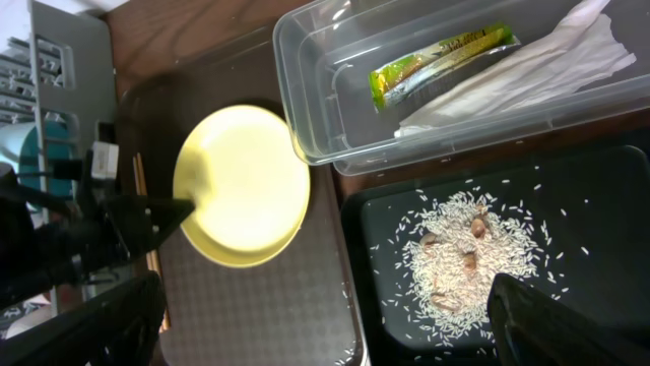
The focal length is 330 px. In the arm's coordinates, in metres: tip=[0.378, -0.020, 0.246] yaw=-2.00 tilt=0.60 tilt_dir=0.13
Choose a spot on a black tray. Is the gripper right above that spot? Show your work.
Black tray: pixel (596, 172)
Spot straight below the gripper: (408, 232)
Error right in the image ≈ 0.158 m
Error up in the image ≈ 0.056 m
Image right, in the arm's axes = (cos(yaw), sin(yaw)) = (cos(-2.00), sin(-2.00)) = (-0.416, -0.909)
Image up, in the arm's axes = (-sin(yaw), cos(yaw)) = (0.909, -0.416)
Move = error right · image right + error up · image up = 0.158 · (-0.416, -0.909) + 0.056 · (0.909, -0.416) = (-0.015, -0.167) m
Target = tip + move = (0.378, -0.020) + (-0.015, -0.167) = (0.363, -0.187) m
Distance to move = √((-0.015)² + (-0.167)²) = 0.168 m
Lined up (within 0.02 m)? 0.168 ≥ 0.02, so no
